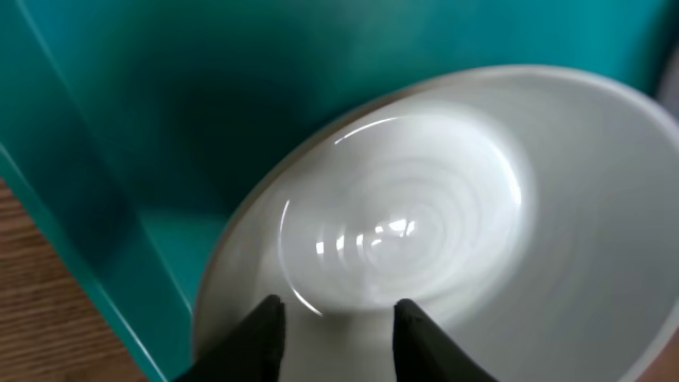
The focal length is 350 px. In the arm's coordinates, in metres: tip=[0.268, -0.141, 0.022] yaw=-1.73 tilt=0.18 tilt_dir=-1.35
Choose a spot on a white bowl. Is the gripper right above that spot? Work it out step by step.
White bowl: pixel (477, 201)
Where the gripper would land: (327, 271)
Error right in the image ~ 0.048 m
Error up in the image ~ 0.023 m
Image right, in the arm's axes = (cos(yaw), sin(yaw)) = (cos(-1.73), sin(-1.73)) = (-0.159, -0.987)
Image up, in the arm's axes = (-sin(yaw), cos(yaw)) = (0.987, -0.159)
Move = error right * image right + error up * image up = 0.048 * (-0.159, -0.987) + 0.023 * (0.987, -0.159) = (0.015, -0.051) m
New position = tip + move = (0.268, -0.141) + (0.015, -0.051) = (0.283, -0.192) m
Distance to move = sqrt(0.015**2 + (-0.051)**2) = 0.053 m
Lined up (within 0.02 m)? 0.053 >= 0.02, so no
